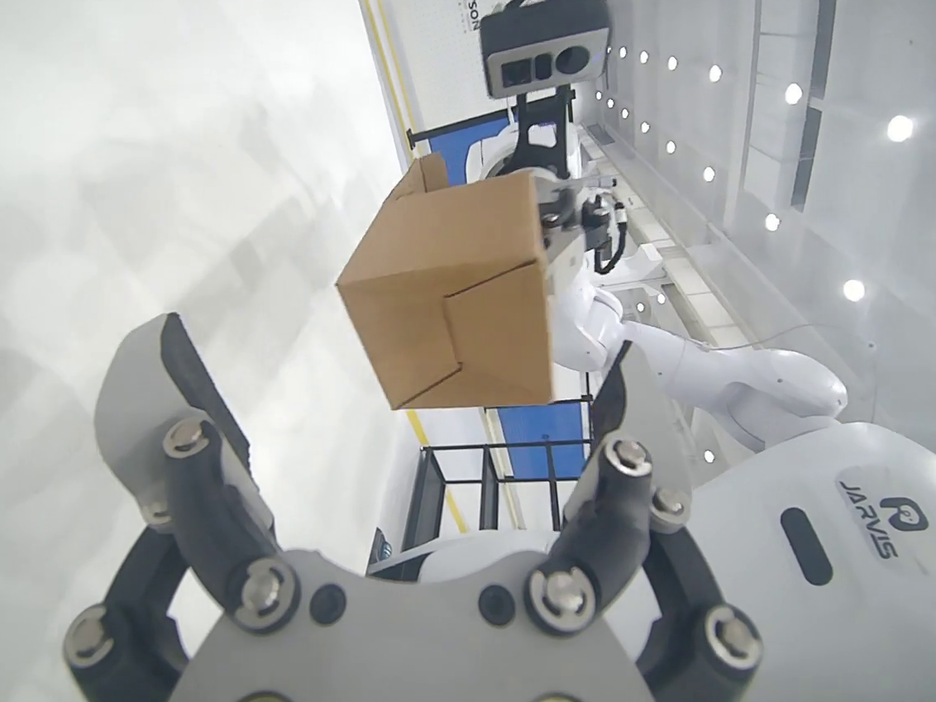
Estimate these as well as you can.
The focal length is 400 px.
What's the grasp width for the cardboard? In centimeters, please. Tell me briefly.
About 8.0cm.
